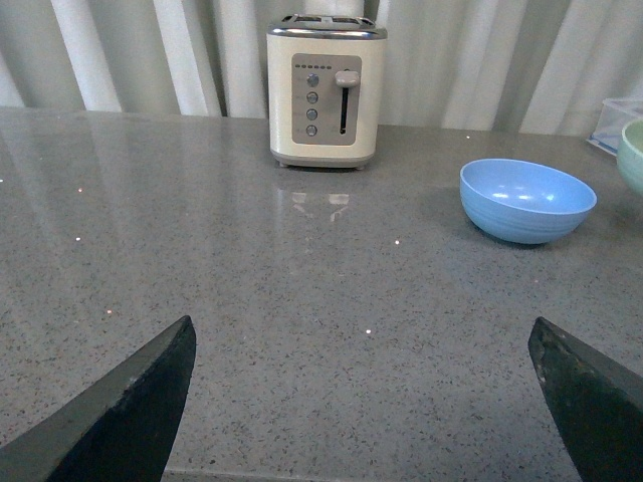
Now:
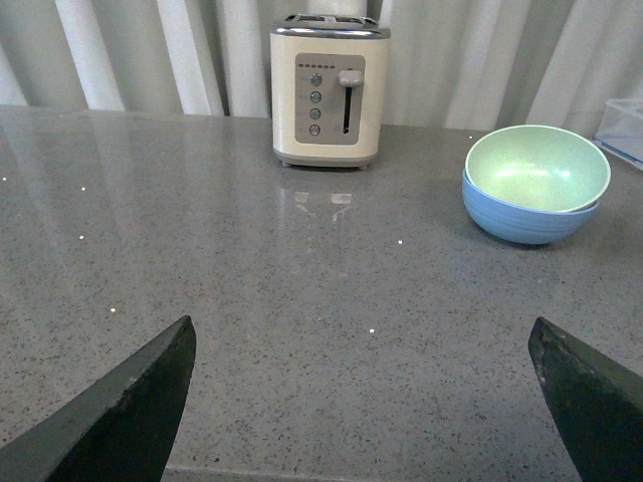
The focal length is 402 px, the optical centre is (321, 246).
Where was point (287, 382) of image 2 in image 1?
[284, 383]
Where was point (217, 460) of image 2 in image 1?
[213, 462]
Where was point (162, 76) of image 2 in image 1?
[159, 77]
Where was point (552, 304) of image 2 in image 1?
[548, 304]
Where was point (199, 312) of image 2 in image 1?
[195, 314]
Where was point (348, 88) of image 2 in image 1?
[344, 89]
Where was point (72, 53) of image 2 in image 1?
[69, 54]
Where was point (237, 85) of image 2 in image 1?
[234, 86]
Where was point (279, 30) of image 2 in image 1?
[276, 31]
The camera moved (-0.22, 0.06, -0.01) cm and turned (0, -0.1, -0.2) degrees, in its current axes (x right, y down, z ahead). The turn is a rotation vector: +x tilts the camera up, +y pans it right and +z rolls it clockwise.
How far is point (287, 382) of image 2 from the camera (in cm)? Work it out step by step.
Match in image 1: (284, 383)
Lens distortion: small
With the camera's turn undone = (284, 383) rotated by (0, 0.1, 0.2) degrees = (284, 383)
Parallax in x = 284 − 287 = -3 px, too small to triangulate
Depth by eye ≈ 26.6 cm
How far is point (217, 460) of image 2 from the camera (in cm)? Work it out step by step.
Match in image 1: (213, 462)
Lens distortion: small
With the camera's turn undone = (213, 462) rotated by (0, 0.1, 0.2) degrees = (213, 462)
Parallax in x = 213 − 217 = -4 px, too small to triangulate
Depth by eye ≈ 22.0 cm
